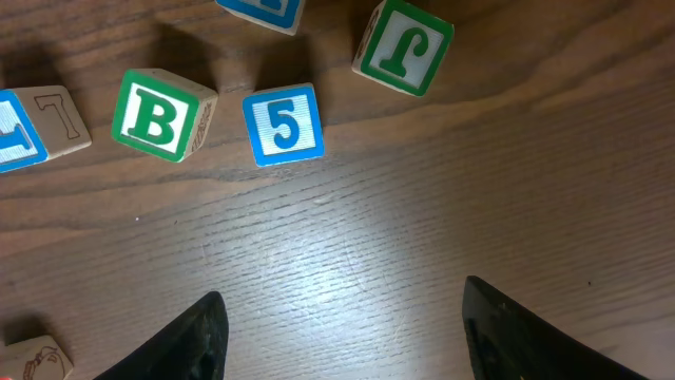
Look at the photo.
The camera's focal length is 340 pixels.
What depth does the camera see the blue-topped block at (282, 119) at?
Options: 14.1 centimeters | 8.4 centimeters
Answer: 14.1 centimeters
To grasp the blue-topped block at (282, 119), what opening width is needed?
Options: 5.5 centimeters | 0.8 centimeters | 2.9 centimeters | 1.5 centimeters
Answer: 2.9 centimeters
